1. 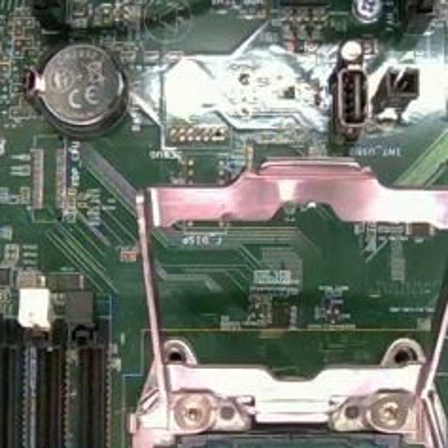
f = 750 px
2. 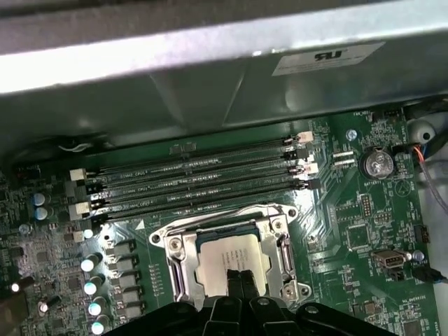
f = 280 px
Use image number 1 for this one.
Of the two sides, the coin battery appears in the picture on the left.
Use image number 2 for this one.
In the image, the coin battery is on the right.
